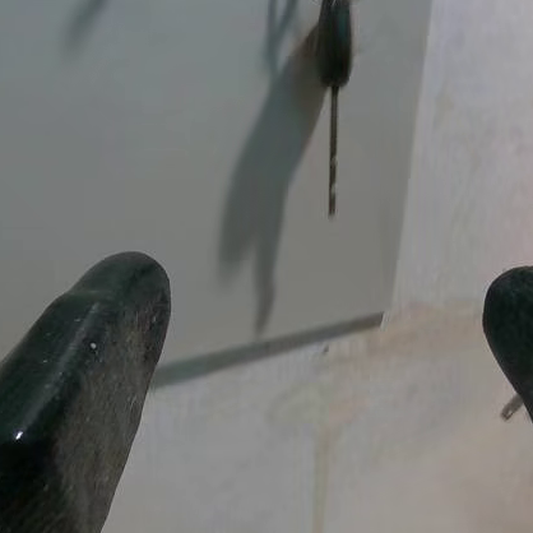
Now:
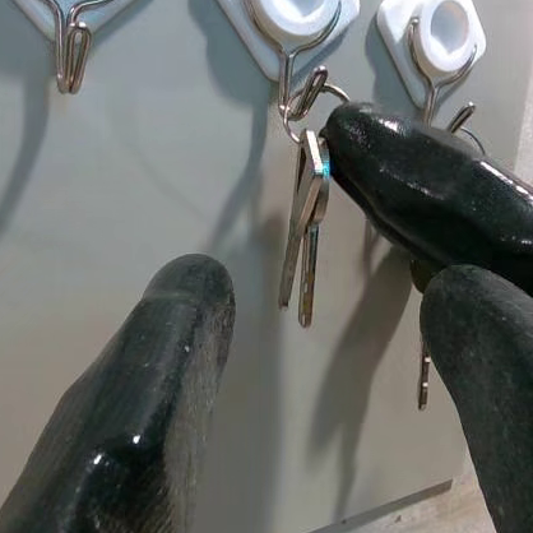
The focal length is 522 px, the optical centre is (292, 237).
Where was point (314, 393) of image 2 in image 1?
[221, 197]
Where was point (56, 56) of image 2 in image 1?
out of view
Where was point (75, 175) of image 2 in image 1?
out of view
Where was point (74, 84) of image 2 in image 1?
out of view
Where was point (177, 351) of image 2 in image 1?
on the gripper
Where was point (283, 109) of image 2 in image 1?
out of view
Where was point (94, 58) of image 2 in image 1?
out of view
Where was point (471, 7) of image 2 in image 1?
out of view
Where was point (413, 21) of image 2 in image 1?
out of view
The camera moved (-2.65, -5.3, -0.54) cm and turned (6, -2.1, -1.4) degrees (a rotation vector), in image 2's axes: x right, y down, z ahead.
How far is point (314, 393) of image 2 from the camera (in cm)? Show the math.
Match in image 1: (221, 197)
Lens distortion: small
With the camera's turn undone = (221, 197) rotated by (-6, 2.1, 1.4) degrees = (241, 250)
Parallax in y = 250 - 393 = -143 px
Pixels from centre = 250 - 237 = 13 px
Depth = (focal length · move down - pixels from centre · move ahead) / parallax = (522 · (-5.3) - 13 · (-0.54)) / (-143) = (-2766.6 - (-7.02)) / (-143) = -2759.58 / (-143) = 19.3 cm
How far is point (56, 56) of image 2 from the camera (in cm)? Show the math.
Match in image 1: out of view, so can't triangulate
Depth ≈ 12.8 cm
